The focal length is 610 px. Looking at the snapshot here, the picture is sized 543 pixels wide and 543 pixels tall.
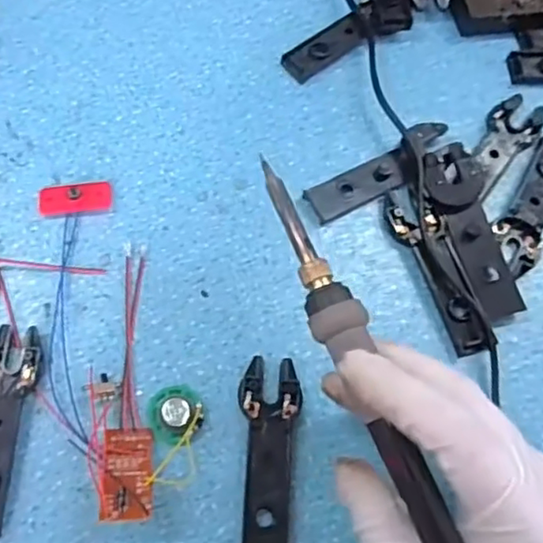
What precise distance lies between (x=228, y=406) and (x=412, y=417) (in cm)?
10.2

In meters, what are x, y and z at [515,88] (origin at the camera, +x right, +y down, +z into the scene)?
(0.142, -0.109, 0.383)

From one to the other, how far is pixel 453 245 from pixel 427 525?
0.15 m

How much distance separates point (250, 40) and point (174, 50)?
0.157 feet

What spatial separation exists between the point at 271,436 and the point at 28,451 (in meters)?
0.11

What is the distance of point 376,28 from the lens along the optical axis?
380mm

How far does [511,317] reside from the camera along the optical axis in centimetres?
33.3

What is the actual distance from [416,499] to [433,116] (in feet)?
0.74

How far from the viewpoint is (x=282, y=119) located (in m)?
0.36

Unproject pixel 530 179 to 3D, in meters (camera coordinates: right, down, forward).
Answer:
(0.141, -0.051, 0.359)

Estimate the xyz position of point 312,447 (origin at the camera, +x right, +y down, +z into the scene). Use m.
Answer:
(0.018, 0.083, 0.293)

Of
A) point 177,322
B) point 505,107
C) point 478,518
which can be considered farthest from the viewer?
point 505,107

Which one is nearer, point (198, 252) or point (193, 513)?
point (193, 513)

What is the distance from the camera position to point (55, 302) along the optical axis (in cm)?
29.7

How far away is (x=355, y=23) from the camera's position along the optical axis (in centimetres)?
38.0

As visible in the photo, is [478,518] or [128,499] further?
[128,499]

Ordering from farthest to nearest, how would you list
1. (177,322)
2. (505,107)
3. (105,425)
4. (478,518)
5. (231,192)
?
(505,107)
(231,192)
(177,322)
(105,425)
(478,518)

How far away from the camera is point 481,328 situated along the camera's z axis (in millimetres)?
322

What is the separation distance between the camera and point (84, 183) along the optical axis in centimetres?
31.8

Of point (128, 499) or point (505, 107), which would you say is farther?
point (505, 107)

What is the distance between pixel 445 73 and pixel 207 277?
19.8 centimetres

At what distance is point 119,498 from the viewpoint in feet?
0.82

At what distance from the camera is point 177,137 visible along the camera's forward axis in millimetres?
343
